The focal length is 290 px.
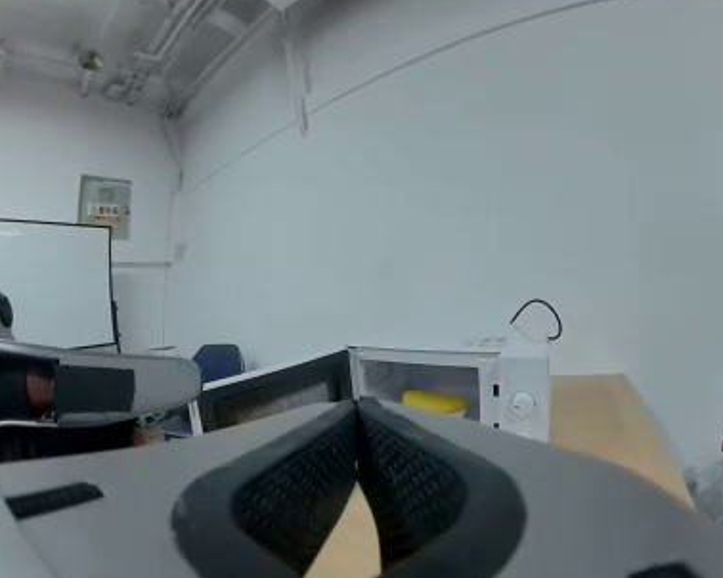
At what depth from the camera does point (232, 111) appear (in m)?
1.82

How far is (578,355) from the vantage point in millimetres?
813

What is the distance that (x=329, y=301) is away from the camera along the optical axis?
1365mm

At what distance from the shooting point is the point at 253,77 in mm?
1681

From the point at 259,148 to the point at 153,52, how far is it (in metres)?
1.31

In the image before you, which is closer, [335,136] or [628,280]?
[628,280]

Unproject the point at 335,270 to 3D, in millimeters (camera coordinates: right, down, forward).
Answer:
(-120, -83, 1334)

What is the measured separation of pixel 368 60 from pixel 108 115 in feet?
7.96

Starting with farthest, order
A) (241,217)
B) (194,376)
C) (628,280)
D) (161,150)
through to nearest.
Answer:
(161,150) > (241,217) > (628,280) > (194,376)

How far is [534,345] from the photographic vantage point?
0.47 metres

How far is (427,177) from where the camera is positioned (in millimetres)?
1059

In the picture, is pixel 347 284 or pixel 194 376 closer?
pixel 194 376

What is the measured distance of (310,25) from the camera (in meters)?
1.36

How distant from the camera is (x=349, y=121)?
4.094 ft

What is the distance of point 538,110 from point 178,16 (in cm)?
228.3

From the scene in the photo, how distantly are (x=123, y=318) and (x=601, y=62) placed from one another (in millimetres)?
3324

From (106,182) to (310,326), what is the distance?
222.3 cm

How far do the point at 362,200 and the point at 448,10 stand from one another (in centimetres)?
97.8

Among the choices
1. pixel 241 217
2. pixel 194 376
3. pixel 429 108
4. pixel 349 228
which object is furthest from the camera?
pixel 241 217

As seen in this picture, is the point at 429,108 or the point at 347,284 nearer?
the point at 429,108

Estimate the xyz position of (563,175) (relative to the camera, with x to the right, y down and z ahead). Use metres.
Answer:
(0.672, -0.361, 0.790)

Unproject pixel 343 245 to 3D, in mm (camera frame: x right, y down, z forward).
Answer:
(-84, -196, 1303)

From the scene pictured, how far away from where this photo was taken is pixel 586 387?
28.41 inches
